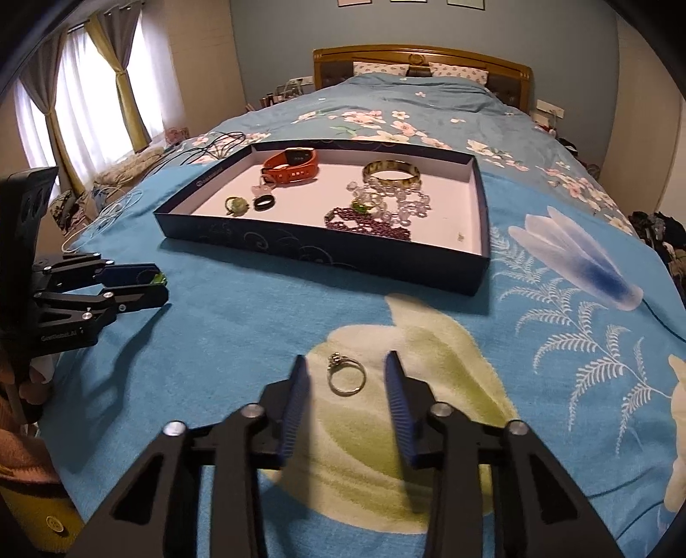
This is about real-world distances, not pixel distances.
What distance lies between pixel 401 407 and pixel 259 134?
3.489 ft

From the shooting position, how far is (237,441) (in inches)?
2.41

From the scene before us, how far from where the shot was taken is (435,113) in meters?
0.861

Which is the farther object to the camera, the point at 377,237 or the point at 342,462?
the point at 377,237

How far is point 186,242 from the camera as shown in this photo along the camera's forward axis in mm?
217

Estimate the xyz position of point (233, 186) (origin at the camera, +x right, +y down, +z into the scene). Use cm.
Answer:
(-13.9, -13.8, 28.7)

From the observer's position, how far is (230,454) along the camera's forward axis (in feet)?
0.184

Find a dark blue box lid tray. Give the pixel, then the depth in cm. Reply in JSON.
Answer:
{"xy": [300, 251], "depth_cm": 17.6}

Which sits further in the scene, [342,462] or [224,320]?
[224,320]

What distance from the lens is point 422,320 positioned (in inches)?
5.61

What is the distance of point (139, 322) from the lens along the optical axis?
0.517 ft

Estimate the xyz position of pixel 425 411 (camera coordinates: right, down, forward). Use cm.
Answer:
(2.6, 3.7, 7.8)

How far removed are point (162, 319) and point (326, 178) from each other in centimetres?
21.5

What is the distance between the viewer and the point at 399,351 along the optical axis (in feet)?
0.432

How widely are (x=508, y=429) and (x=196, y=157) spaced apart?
1.030 meters

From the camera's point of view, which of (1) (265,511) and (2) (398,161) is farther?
(2) (398,161)

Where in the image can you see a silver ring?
[346, 378]

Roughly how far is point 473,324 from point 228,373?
5.50 inches

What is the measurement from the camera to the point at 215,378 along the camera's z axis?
0.129 m
